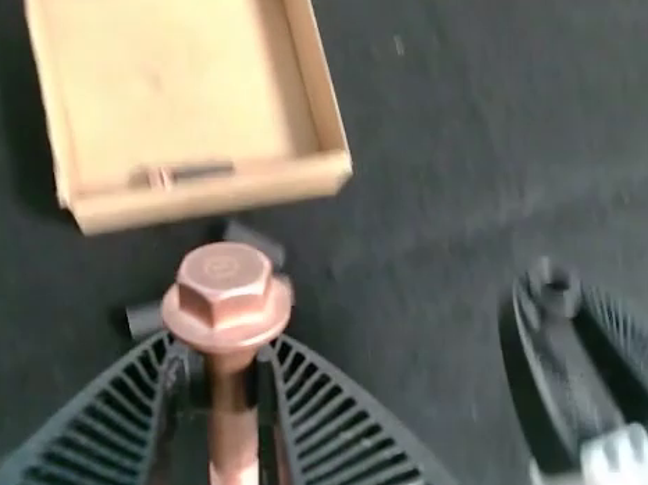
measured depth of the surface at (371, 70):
42 cm
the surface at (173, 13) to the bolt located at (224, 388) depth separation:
27 cm
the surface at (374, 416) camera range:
10 cm
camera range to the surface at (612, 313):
24 cm
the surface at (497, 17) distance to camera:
45 cm
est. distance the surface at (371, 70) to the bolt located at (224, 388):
34 cm
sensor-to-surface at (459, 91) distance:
43 cm
